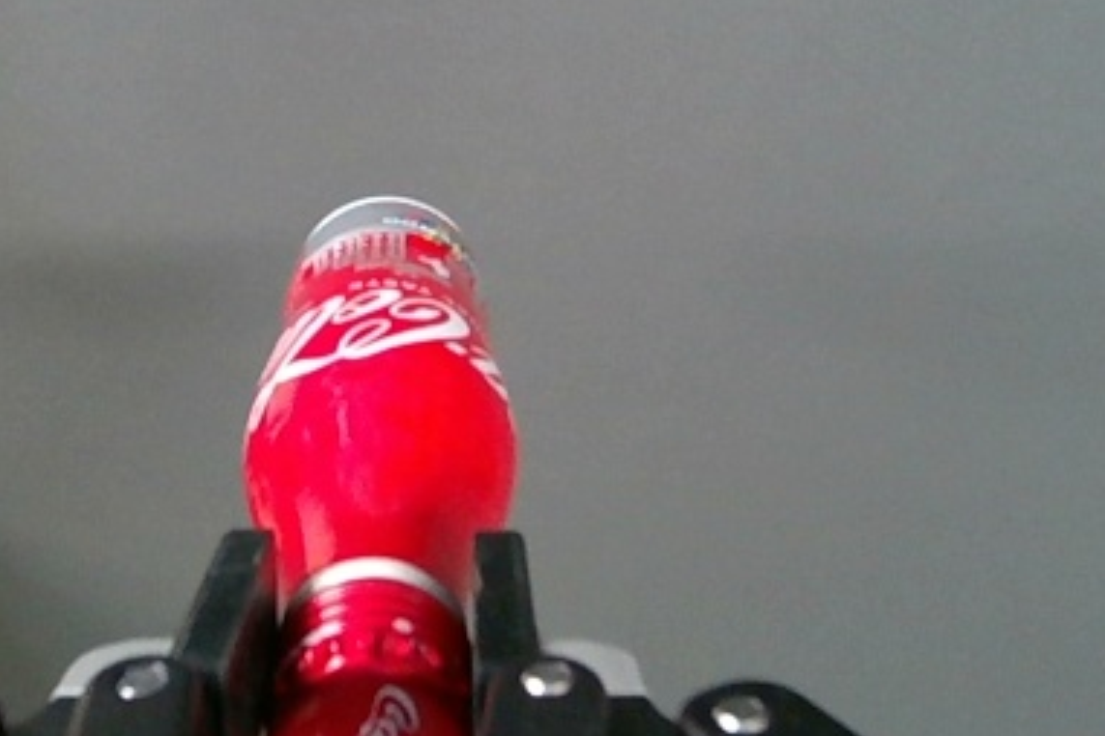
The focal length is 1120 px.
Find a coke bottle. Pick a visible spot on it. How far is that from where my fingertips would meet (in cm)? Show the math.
Where the fingertips would meet: pixel (357, 594), depth ≈ 15.5 cm
Coke bottle: pixel (378, 424), depth ≈ 16.8 cm
Ahead = object depth - fingertip depth = 16.8 - 15.5 = 1.3 cm
Right of the fingertips ≈ 0.2 cm
Down from the fingertips ≈ -2.1 cm
Straight-line distance = √(ahead² + right² + down²) = √(1.3² + 0.2² + (-2.1)²) = 2.5 cm
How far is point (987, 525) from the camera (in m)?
0.724
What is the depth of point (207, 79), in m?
0.620
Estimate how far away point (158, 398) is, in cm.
66.5
